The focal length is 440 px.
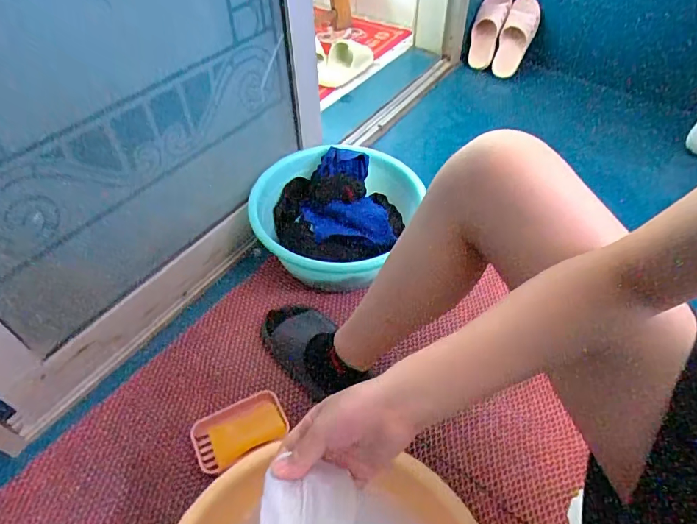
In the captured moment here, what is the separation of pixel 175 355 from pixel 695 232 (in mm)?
712

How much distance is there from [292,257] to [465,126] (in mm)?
751

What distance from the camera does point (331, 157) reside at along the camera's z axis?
834 mm

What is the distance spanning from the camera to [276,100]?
73.7 cm

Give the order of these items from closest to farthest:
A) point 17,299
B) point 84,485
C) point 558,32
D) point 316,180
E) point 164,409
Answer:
point 17,299 < point 84,485 < point 164,409 < point 316,180 < point 558,32

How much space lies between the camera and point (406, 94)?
1.135 m

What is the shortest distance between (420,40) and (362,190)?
89.4 cm

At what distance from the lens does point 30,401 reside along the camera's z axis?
603 millimetres

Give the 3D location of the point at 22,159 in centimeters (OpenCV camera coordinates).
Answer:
(-36.6, -11.5, 49.4)

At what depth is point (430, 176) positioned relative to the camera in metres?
1.282

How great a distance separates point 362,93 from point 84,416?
102.4cm

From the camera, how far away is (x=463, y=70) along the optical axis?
1201 mm

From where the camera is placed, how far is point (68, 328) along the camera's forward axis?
2.043 feet

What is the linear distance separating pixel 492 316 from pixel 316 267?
0.391m

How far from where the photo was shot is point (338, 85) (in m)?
1.189

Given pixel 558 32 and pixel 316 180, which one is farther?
pixel 558 32

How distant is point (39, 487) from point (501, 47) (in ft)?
4.468

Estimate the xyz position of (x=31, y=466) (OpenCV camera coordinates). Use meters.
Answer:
(-0.436, 0.282, 0.606)

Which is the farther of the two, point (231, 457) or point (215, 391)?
point (215, 391)

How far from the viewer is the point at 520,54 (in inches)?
48.21

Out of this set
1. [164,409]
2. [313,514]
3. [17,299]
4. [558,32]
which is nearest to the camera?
[313,514]

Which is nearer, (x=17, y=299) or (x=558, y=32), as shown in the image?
(x=17, y=299)

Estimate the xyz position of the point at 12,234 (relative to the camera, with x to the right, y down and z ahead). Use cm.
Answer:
(-40.0, -3.3, 52.4)
